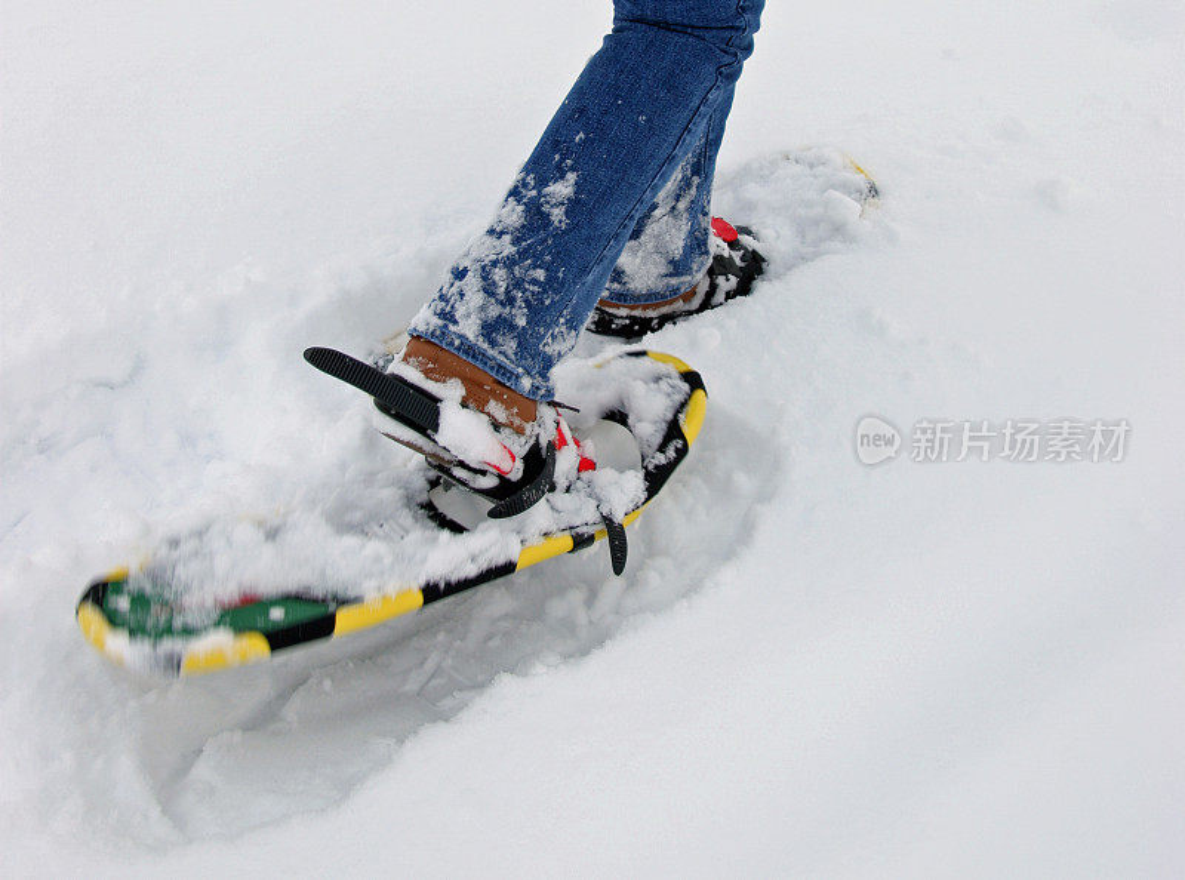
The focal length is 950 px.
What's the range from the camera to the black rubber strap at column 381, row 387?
That's 38.1 in.
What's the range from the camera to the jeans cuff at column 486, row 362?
That's 40.7 in.
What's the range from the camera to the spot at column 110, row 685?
That's 39.9 in.
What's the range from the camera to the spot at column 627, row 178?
That's 40.8 in.
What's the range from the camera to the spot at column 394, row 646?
That's 45.7 in.
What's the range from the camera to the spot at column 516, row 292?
That's 40.3 in.
